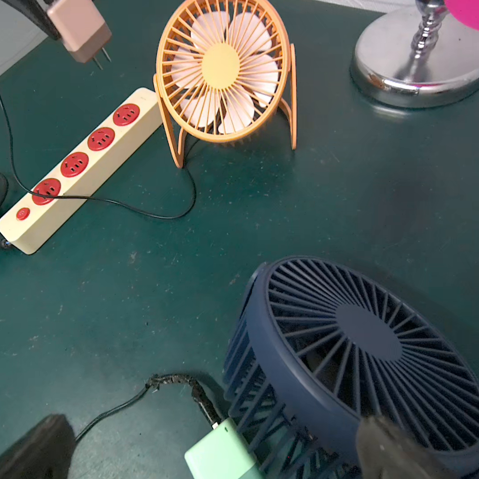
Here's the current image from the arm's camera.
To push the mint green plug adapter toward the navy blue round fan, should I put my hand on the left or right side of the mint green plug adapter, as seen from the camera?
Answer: left
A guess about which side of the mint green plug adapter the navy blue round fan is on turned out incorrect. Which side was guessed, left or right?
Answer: left
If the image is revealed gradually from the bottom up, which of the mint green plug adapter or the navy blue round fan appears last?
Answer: the navy blue round fan
